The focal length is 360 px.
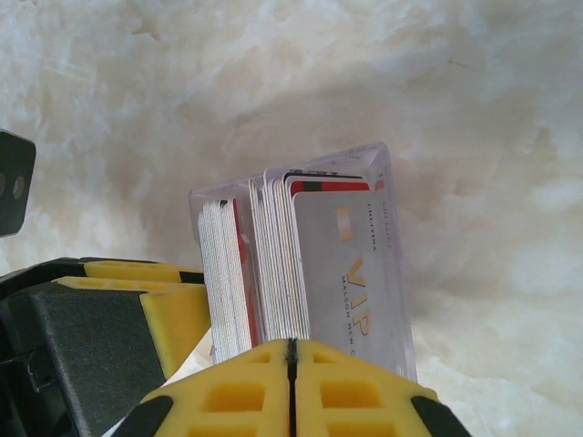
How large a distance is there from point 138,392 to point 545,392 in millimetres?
163

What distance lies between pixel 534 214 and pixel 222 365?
13.6 centimetres

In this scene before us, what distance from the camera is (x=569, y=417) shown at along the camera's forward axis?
0.14 meters

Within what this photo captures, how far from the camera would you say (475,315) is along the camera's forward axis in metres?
0.16

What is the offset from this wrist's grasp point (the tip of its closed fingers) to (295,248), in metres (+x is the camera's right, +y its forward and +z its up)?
(0.001, 0.023, 0.027)

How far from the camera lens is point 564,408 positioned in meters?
0.14

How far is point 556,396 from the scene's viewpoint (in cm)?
14.4

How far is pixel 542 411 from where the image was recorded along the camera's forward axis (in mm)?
147

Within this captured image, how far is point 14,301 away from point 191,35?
0.18 m

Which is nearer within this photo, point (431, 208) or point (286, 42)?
point (431, 208)

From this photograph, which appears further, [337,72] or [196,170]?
[196,170]

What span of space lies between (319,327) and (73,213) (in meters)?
0.26

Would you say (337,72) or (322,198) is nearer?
(322,198)

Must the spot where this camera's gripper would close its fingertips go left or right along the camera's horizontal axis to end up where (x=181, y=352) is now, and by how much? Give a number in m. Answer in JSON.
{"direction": "left", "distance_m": 0.045}

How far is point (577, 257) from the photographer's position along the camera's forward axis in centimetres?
13.8

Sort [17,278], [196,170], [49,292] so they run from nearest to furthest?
1. [49,292]
2. [17,278]
3. [196,170]

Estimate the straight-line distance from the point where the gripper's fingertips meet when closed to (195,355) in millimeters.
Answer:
167

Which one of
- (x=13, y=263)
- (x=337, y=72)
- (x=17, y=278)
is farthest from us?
(x=13, y=263)

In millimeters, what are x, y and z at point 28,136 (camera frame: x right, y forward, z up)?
(-236, 318, 78)

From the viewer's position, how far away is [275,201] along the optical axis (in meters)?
0.12

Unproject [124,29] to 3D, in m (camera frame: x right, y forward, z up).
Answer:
(-0.118, 0.250, 0.136)

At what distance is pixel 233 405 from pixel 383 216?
0.367 ft

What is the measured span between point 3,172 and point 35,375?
0.08 metres

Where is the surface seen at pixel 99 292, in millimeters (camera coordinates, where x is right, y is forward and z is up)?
(-70, 130, -26)

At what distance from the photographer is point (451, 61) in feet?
0.51

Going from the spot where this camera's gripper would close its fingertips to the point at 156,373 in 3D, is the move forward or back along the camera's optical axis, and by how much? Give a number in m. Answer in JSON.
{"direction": "forward", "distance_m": 0.043}

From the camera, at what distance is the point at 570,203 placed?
0.451 feet
